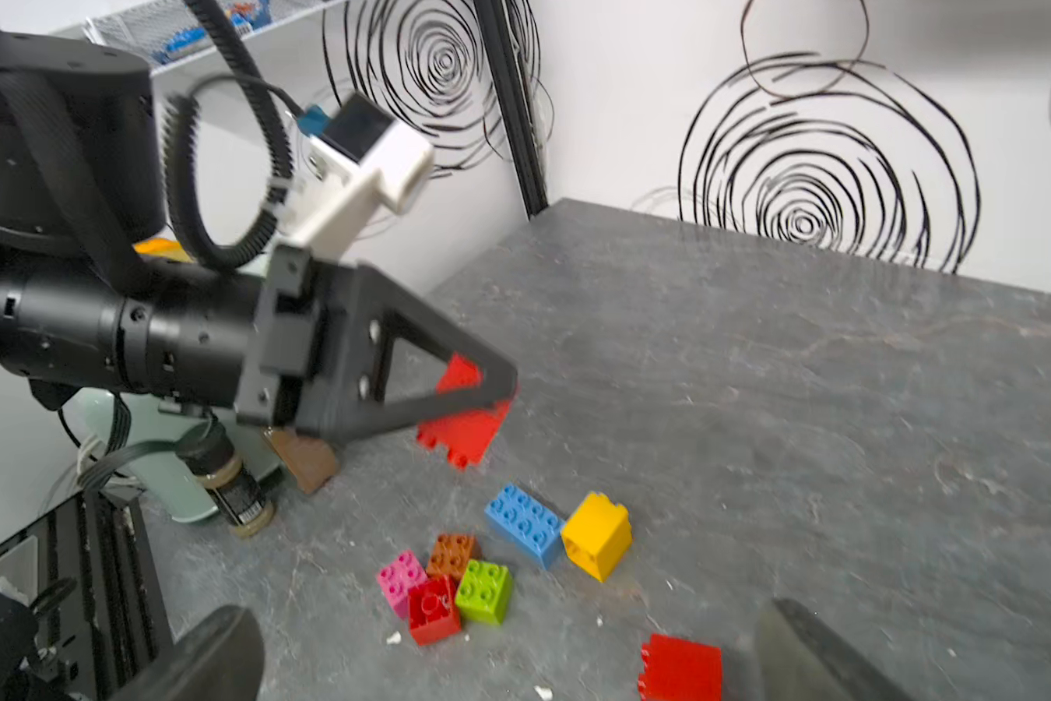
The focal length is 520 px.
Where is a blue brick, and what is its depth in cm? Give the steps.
Location: (529, 524)
Edge pixels: (497, 495), (560, 550)
Apparent span = sqrt((560 - 497)**2 + (550 - 495)**2) = 84 px
Real span ~ 6.4 cm
Depth = focal length * real span / apparent span = 520 * 6.4 / 84 = 39.6 cm
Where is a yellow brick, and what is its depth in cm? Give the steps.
Location: (596, 531)
Edge pixels: (572, 515), (624, 552)
Apparent span = sqrt((624 - 572)**2 + (552 - 515)**2) = 64 px
Real span ~ 4.3 cm
Depth = focal length * real span / apparent span = 520 * 4.3 / 64 = 34.9 cm
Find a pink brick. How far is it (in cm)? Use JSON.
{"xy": [405, 573], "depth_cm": 39.2}
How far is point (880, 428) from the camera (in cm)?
40.1
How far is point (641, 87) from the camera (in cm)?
68.8
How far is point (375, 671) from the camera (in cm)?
36.3
